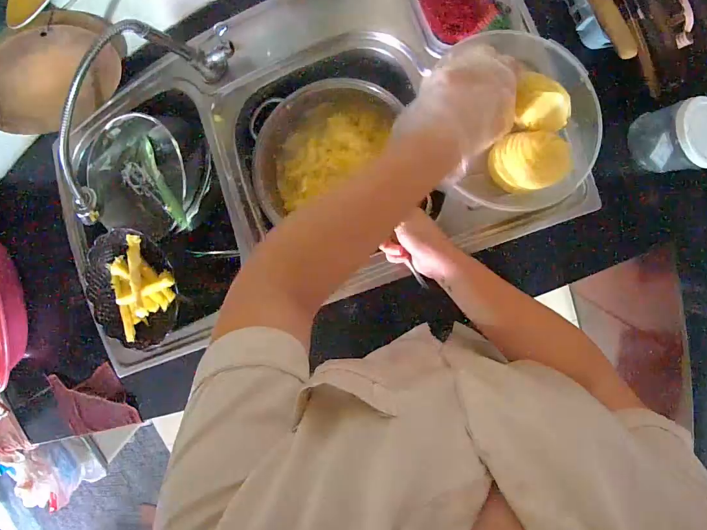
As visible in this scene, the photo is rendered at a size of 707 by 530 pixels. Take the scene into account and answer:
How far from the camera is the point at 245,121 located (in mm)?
592

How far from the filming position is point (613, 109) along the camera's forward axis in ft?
1.528

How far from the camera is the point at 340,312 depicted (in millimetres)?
525

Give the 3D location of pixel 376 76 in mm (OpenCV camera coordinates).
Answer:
(25, -280, 548)

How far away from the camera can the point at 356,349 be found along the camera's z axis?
52.4 centimetres

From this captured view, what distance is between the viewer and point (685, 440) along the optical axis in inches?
8.65

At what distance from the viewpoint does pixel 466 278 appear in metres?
0.459

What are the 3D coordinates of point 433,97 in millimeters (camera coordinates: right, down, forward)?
(68, -153, 337)

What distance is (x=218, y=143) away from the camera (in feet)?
1.888

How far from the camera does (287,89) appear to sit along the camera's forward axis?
0.568 metres

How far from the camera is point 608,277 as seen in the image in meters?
1.029

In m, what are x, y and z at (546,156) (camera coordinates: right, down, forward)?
(0.196, -0.114, 0.368)
